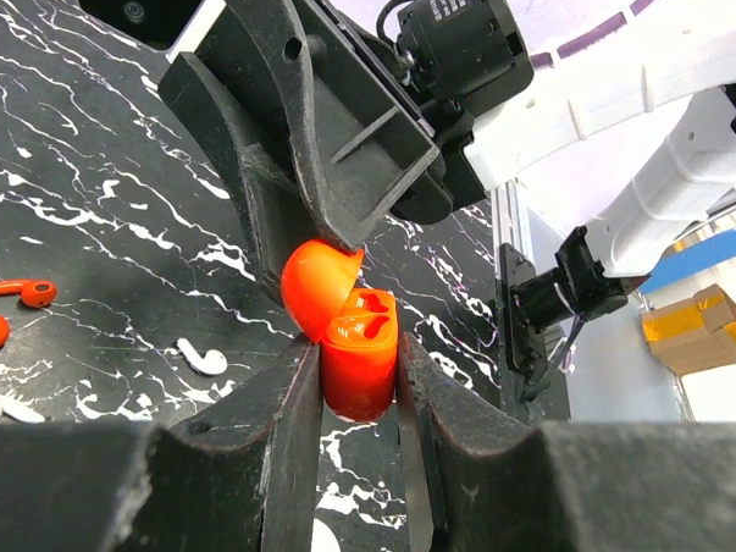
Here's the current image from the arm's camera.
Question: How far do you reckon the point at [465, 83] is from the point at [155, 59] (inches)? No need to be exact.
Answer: It comes to 11 inches.

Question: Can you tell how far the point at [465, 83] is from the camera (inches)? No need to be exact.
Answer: About 10 inches.

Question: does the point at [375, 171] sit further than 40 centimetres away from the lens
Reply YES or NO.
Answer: NO

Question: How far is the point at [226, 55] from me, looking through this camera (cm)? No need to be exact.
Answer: About 20 centimetres.

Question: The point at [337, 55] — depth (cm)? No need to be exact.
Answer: Roughly 18 centimetres.

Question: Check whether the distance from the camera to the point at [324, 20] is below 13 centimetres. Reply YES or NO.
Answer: NO

